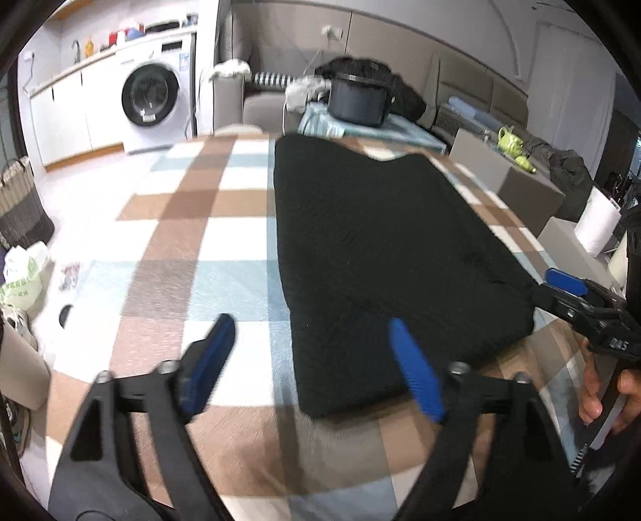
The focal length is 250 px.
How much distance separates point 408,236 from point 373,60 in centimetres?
225.6

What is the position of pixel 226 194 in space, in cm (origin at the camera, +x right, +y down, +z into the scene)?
(-12.7, -8.6, 34.3)

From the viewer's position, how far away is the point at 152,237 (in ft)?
0.86

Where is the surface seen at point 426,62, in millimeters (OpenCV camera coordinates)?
(1348, -2245, 2055)

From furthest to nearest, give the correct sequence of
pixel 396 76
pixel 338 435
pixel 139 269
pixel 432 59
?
pixel 432 59
pixel 396 76
pixel 139 269
pixel 338 435

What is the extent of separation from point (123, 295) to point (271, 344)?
164 millimetres

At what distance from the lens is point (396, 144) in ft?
2.04

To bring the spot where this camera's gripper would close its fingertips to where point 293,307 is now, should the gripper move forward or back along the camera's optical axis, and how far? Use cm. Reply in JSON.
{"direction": "forward", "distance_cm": 7.0}

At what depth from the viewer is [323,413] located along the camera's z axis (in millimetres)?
138

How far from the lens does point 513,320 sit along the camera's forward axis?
19.5 cm

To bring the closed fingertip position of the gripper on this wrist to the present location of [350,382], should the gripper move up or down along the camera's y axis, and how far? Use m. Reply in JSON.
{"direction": "down", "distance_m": 0.056}

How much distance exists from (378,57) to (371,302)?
2.89 metres

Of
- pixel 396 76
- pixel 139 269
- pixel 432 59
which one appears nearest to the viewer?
pixel 139 269

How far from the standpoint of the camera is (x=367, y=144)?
0.57 metres

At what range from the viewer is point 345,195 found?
33.2 cm

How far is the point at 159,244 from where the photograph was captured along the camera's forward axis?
25.5 centimetres

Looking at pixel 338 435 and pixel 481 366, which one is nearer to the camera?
pixel 338 435

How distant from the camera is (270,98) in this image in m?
1.50

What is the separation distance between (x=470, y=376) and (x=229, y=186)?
375 millimetres

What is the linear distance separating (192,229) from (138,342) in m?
0.15

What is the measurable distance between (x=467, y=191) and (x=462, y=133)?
2.454ft

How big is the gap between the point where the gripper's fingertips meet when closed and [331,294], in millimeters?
86

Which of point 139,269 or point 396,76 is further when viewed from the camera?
point 396,76

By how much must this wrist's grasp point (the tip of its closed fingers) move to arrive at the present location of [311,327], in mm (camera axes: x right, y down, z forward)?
(-1, 23, 56)

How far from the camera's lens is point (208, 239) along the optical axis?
10.73 inches

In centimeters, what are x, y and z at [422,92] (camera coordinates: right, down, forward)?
(134.7, -194.8, 233.7)

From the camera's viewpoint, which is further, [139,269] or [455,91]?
[455,91]
